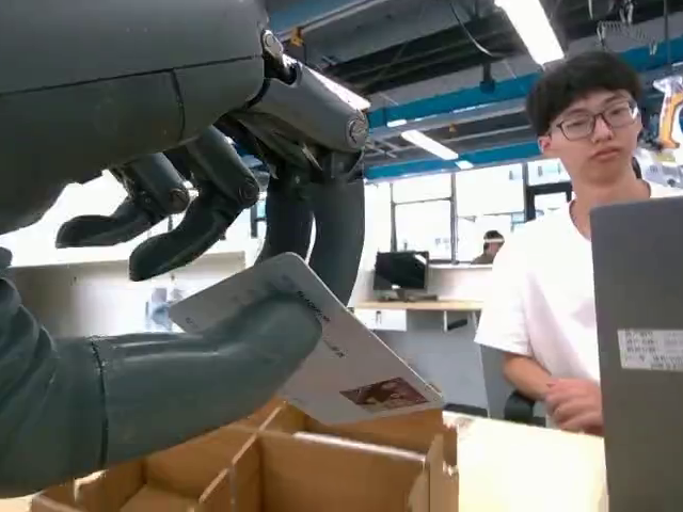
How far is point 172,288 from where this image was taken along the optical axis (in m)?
0.847

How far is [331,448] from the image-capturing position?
0.266 metres

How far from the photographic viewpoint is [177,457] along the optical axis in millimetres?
314

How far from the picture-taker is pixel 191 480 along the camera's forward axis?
1.028ft

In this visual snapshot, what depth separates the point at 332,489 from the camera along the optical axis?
270 millimetres
